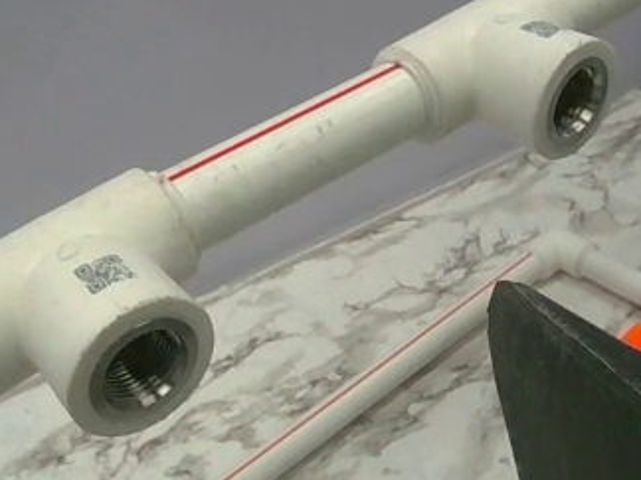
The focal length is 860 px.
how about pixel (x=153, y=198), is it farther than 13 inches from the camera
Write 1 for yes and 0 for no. 0
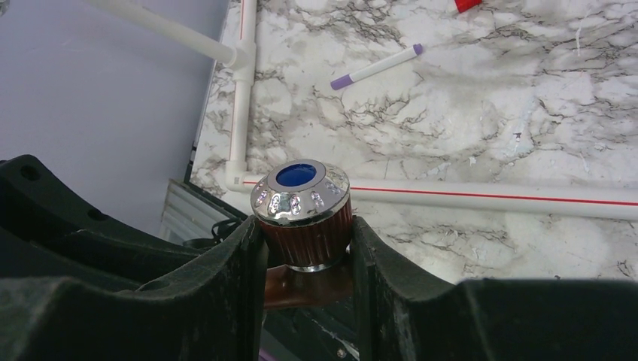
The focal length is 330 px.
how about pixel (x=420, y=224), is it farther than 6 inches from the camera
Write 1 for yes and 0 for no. 1
